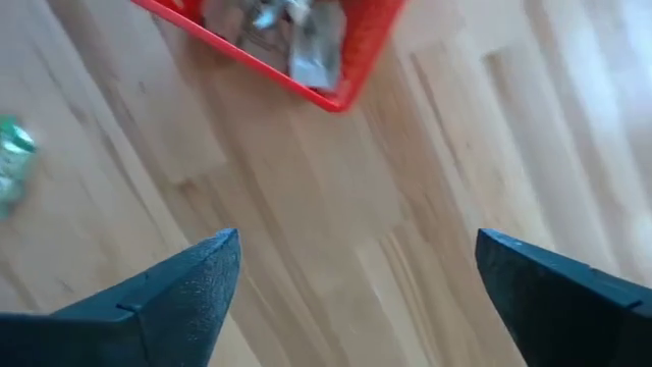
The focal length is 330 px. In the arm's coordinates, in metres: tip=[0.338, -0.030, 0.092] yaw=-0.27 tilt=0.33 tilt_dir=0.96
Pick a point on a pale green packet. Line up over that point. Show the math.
Pale green packet: at (16, 143)
Spot straight below the gripper: (330, 206)
Error right in the image ~ -0.173 m
Error up in the image ~ 0.037 m
Image right, in the arm's axes = (cos(yaw), sin(yaw)) = (cos(-0.27), sin(-0.27)) = (0.964, -0.267)
Image up, in the arm's axes = (-sin(yaw), cos(yaw)) = (0.267, 0.964)
Move = error right * image right + error up * image up = -0.173 * (0.964, -0.267) + 0.037 * (0.267, 0.964) = (-0.157, 0.082) m
New position = tip + move = (0.338, -0.030) + (-0.157, 0.082) = (0.181, 0.052) m
Length of the move = sqrt((-0.157)**2 + 0.082**2) = 0.177 m
Already lined up (within 0.02 m)? 0.177 >= 0.02, so no
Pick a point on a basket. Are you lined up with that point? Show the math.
Basket: at (370, 32)
Spot straight below the gripper: (330, 206)
Error right in the image ~ 0.015 m
Error up in the image ~ 0.091 m
Image right, in the arm's axes = (cos(yaw), sin(yaw)) = (cos(-0.27), sin(-0.27)) = (0.964, -0.267)
Image up, in the arm's axes = (-sin(yaw), cos(yaw)) = (0.267, 0.964)
Move = error right * image right + error up * image up = 0.015 * (0.964, -0.267) + 0.091 * (0.267, 0.964) = (0.039, 0.084) m
New position = tip + move = (0.338, -0.030) + (0.039, 0.084) = (0.377, 0.054) m
Length of the move = sqrt(0.039**2 + 0.084**2) = 0.093 m
Lined up (within 0.02 m)? 0.093 >= 0.02, so no
